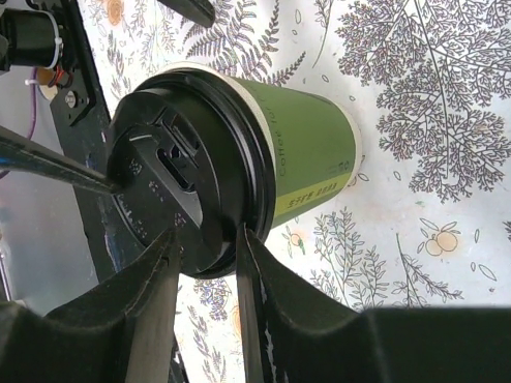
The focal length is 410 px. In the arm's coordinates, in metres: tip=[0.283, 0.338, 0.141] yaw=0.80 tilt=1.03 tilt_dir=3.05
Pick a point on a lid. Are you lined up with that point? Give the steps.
Lid: pixel (181, 175)
Where the gripper would land, going straight down: (214, 235)
Offset right in the picture ~ -0.014 m
Offset up in the picture ~ 0.021 m
Picture right, in the arm's axes = (cos(yaw), sin(yaw)) = (cos(0.80), sin(0.80)) = (0.697, 0.717)
Picture up, in the arm's axes = (-sin(yaw), cos(yaw)) = (-0.717, 0.697)
Move = offset right * picture right + offset up * picture up = -0.014 * (0.697, 0.717) + 0.021 * (-0.717, 0.697) = (-0.025, 0.005) m
Target = tip + move = (0.283, 0.338) + (-0.025, 0.005) = (0.258, 0.343) m
Distance to move = sqrt((-0.025)**2 + 0.005**2) = 0.025 m
Lined up (within 0.02 m)? 0.025 >= 0.02, so no
